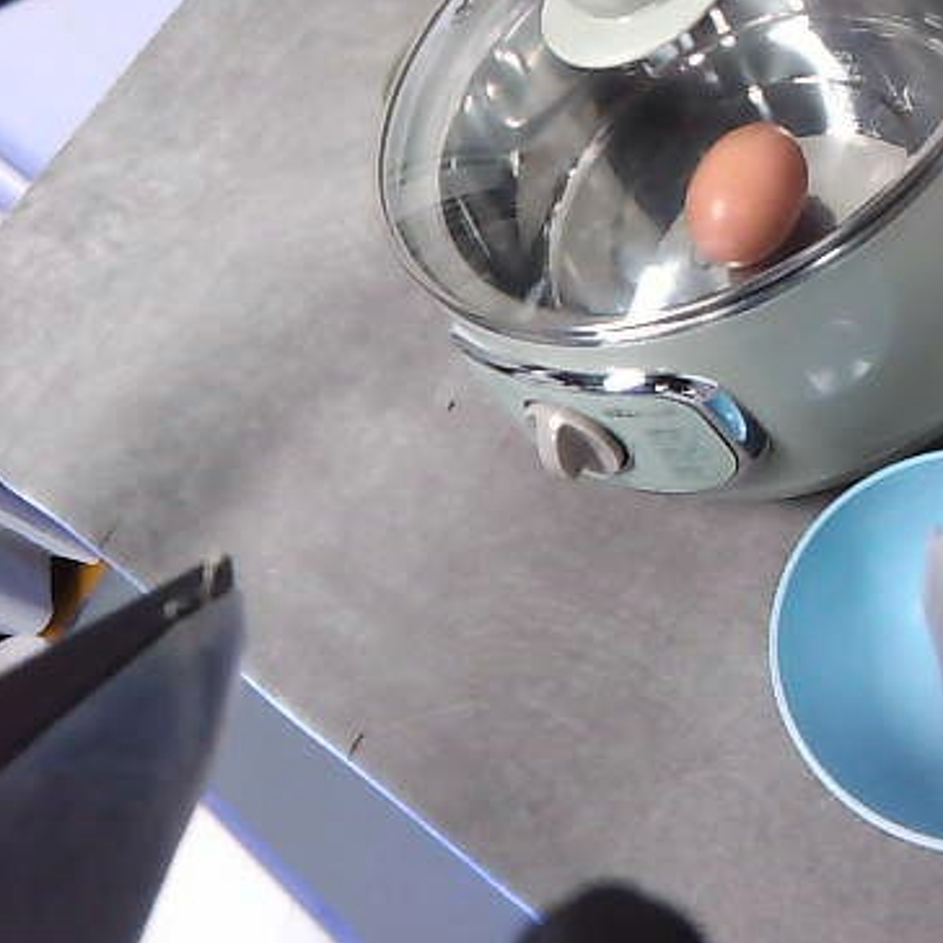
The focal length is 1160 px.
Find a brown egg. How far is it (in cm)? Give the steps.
Pixel: (747, 193)
Edge pixels: (714, 261), (780, 129)
Span in the image = sqrt((780 - 714)**2 + (261 - 129)**2) = 148 px
Real span ~ 5.4 cm
Depth = focal length * real span / span in the image = 1160 * 5.4 / 148 = 42.3 cm
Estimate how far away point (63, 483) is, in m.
0.654
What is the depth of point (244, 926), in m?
0.473
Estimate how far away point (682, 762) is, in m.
0.412
